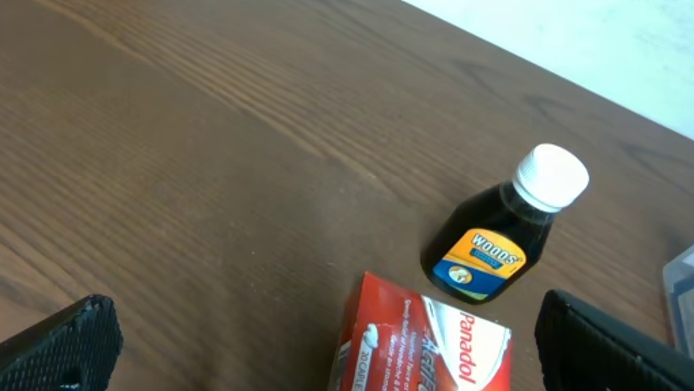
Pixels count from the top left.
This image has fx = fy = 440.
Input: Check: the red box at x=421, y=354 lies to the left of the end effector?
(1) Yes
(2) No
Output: (2) No
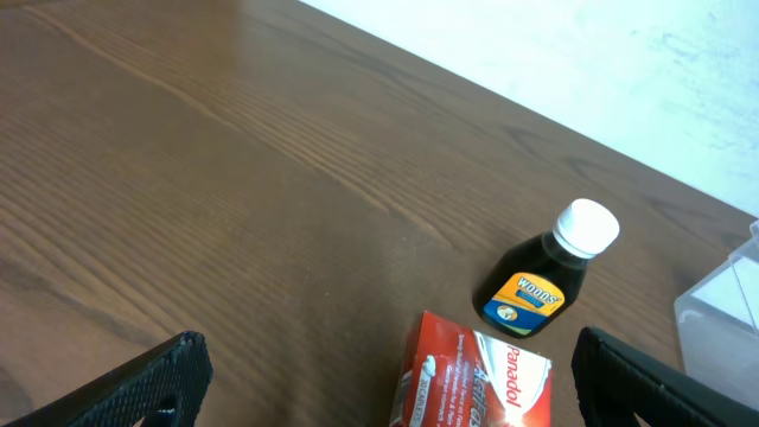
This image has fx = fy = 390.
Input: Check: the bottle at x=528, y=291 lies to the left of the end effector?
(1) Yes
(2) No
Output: (2) No
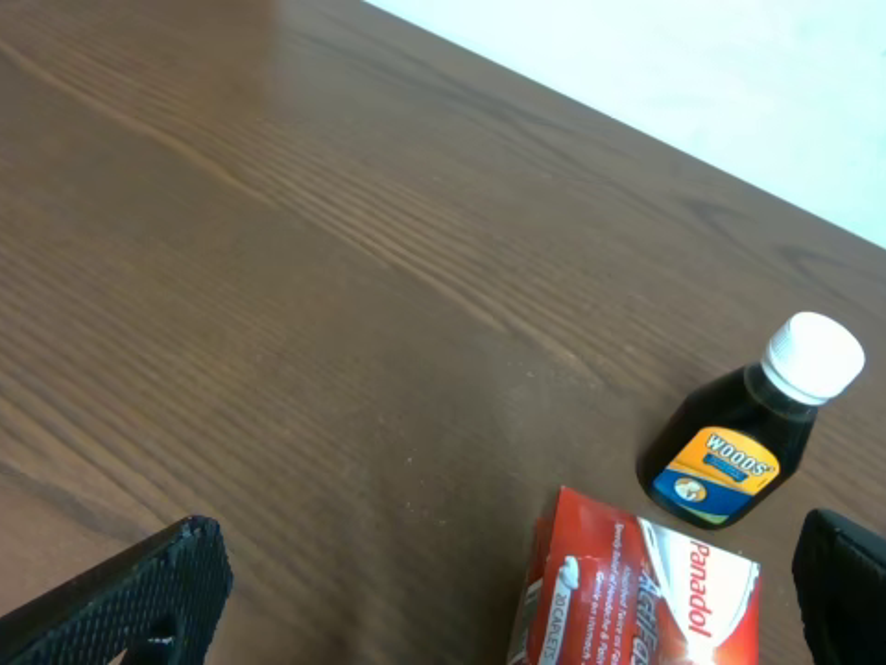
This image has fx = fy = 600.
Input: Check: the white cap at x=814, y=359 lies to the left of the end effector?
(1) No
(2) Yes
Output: (1) No
